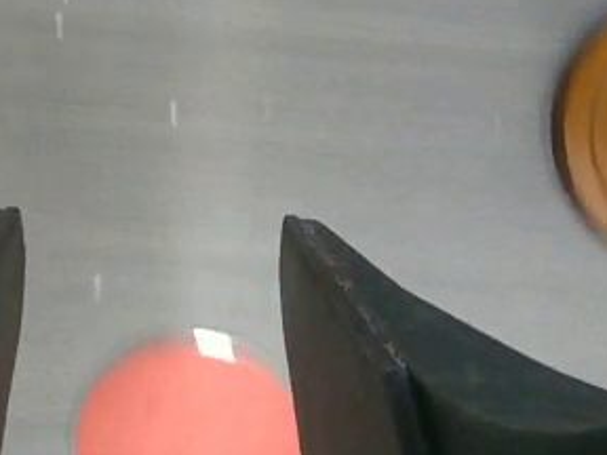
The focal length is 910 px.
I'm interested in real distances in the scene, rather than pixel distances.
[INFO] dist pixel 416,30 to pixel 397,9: 1.1 cm
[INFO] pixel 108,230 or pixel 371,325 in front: pixel 371,325
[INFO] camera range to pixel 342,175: 36.4 cm
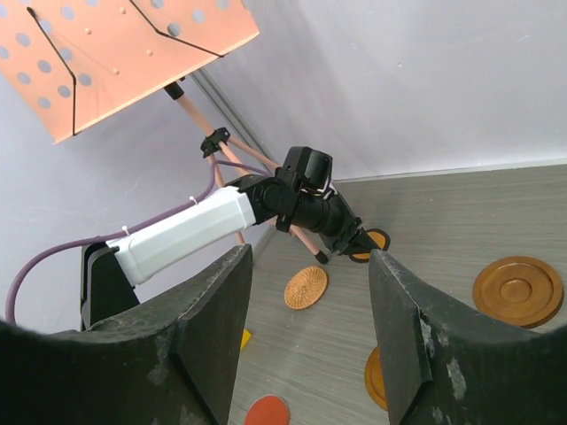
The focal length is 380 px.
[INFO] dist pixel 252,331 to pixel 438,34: 62.3 cm
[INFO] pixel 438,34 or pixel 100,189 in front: pixel 438,34
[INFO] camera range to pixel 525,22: 50.2 cm
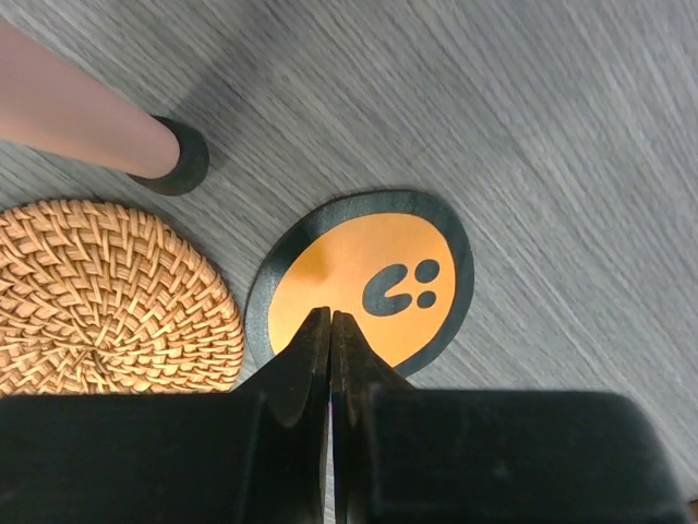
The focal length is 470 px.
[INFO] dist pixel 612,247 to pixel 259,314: 14.2 cm
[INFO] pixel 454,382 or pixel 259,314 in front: pixel 259,314
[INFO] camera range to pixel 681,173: 18.2 cm
